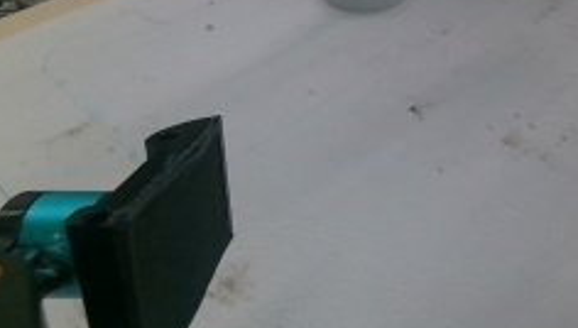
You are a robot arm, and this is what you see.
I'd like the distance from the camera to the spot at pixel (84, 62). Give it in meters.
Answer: It's roughly 0.345 meters from the lens.
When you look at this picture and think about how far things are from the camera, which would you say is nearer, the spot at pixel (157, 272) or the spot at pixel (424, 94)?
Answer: the spot at pixel (157, 272)
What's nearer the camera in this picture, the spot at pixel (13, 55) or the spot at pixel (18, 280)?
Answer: The spot at pixel (18, 280).
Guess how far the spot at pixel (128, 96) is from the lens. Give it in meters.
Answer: Roughly 0.312 meters.
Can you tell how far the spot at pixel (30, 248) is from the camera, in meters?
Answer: That's 0.083 meters.
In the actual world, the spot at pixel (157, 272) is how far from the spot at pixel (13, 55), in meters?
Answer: The distance is about 0.330 meters.
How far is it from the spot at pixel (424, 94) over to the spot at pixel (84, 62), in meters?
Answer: approx 0.208 meters
